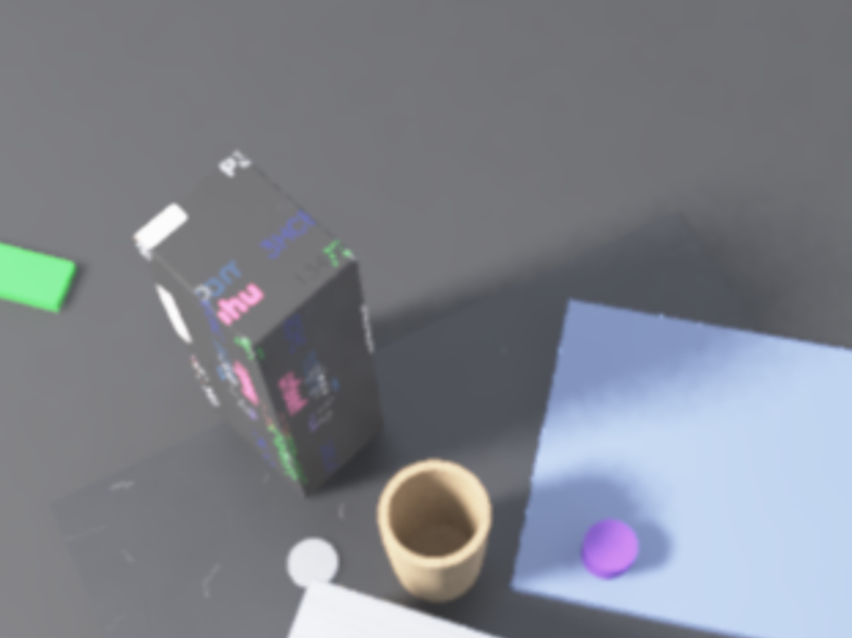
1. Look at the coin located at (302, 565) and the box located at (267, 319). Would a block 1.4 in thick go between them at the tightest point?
No.
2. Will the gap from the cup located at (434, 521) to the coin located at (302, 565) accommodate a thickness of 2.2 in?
No.
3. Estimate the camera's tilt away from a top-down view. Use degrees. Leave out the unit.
26
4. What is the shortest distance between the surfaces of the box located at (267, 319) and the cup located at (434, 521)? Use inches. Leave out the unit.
1.8
